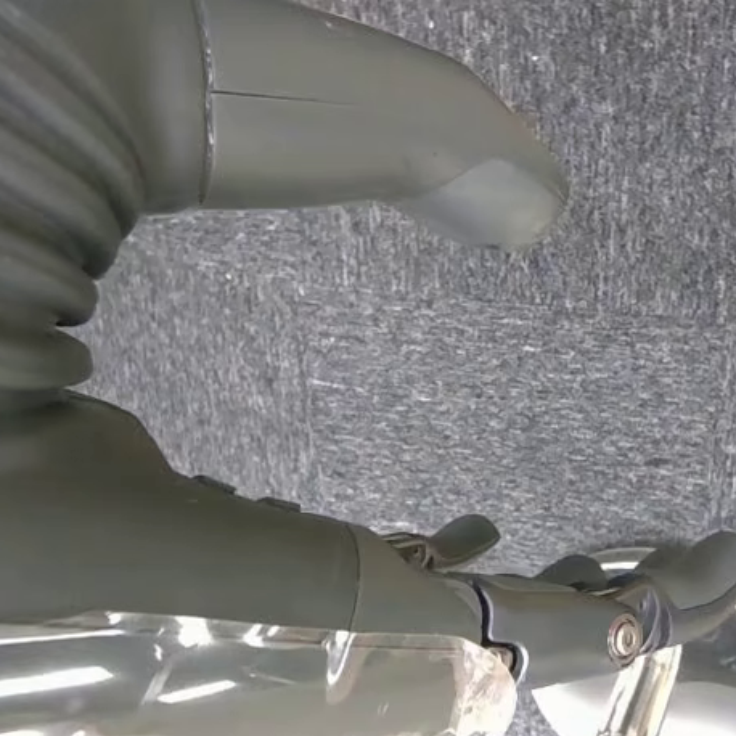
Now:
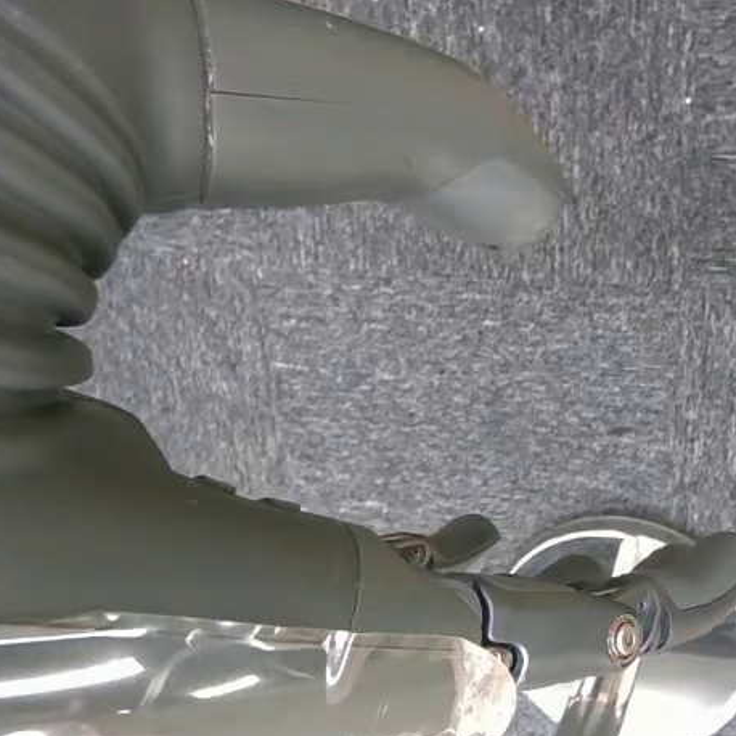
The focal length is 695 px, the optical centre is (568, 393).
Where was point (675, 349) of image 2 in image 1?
[717, 382]
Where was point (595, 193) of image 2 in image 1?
[642, 224]
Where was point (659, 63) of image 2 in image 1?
[713, 97]
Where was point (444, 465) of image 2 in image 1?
[476, 489]
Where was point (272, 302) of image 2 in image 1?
[312, 320]
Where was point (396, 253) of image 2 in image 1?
[438, 276]
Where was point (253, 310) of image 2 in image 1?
[292, 327]
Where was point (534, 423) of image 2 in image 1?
[569, 451]
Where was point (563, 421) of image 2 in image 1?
[599, 450]
